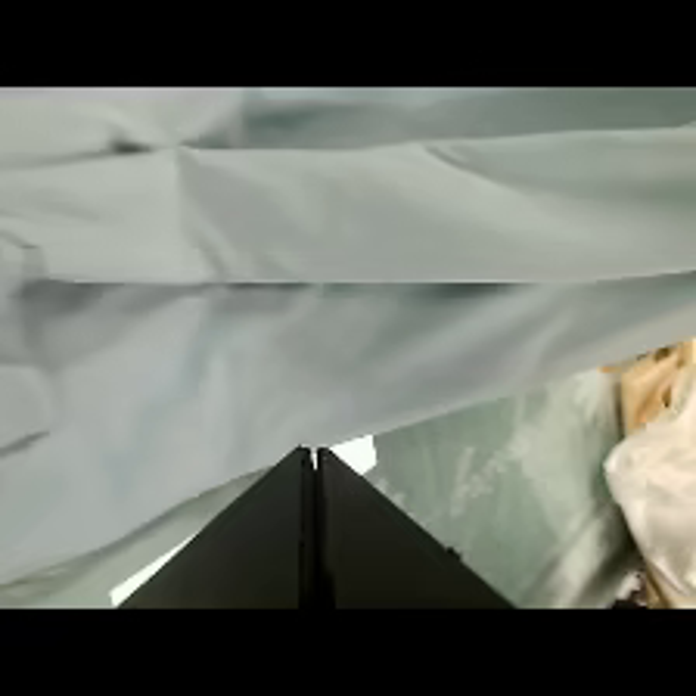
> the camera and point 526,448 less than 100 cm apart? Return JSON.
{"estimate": true}
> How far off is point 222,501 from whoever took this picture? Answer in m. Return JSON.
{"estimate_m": 0.324}
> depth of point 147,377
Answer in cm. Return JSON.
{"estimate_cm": 29.3}
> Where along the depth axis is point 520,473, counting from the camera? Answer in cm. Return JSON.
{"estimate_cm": 51.2}
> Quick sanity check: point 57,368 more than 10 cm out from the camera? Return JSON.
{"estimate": true}
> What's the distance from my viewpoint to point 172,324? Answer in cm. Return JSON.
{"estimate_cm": 30.0}
